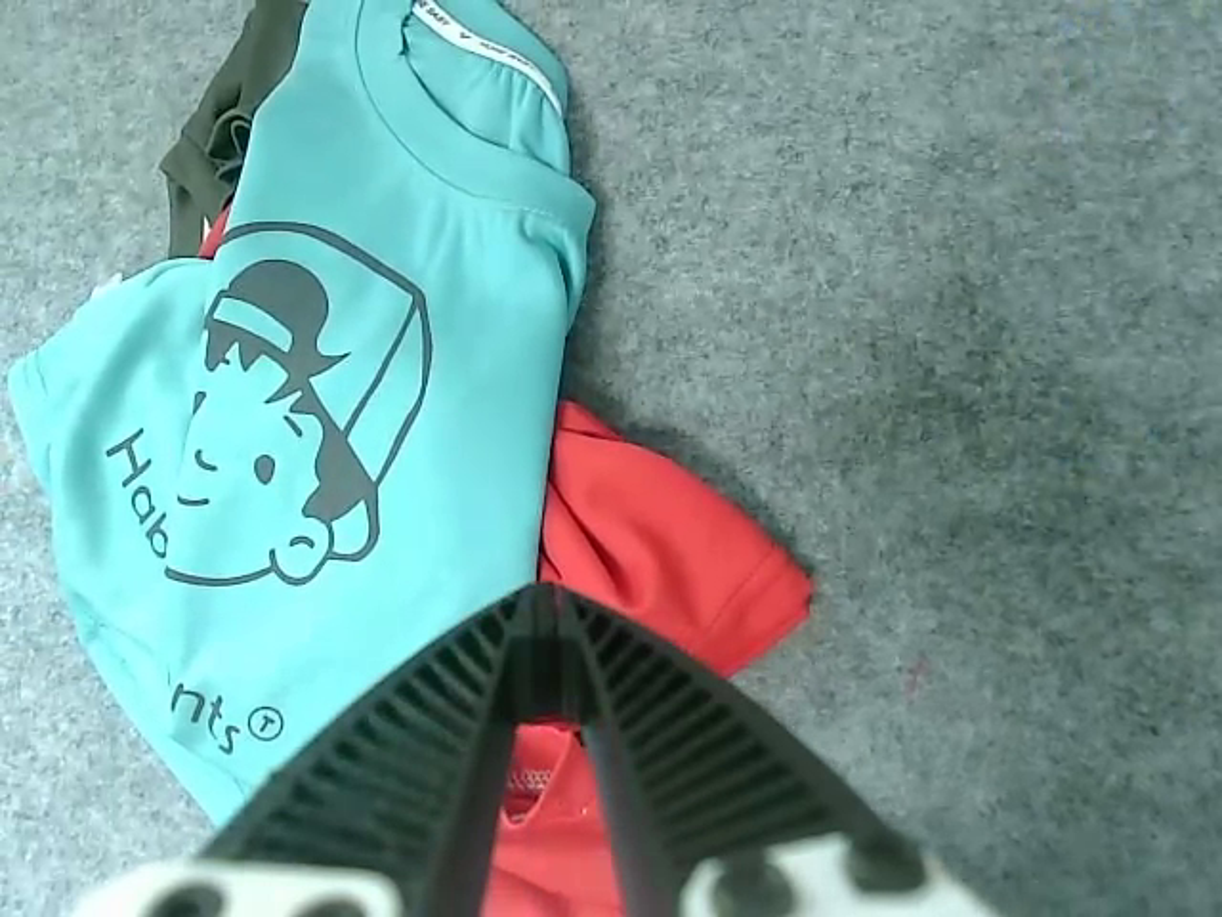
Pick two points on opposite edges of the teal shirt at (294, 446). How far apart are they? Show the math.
Physical size ≈ 27.2 cm
Opposite edges: (103, 679), (562, 120)
Size in the image = √((562 − 103)² + (679 − 120)²) = 723 px
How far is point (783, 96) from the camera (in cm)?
32.0
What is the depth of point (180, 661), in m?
0.29
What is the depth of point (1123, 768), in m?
0.26
